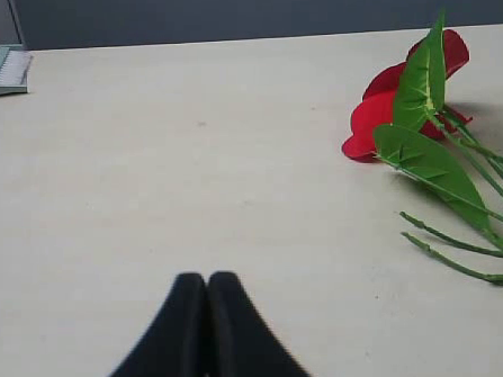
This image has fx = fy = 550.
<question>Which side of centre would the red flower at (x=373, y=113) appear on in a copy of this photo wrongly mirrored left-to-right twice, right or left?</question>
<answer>Right.</answer>
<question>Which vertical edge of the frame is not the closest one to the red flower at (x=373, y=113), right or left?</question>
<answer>Left.</answer>
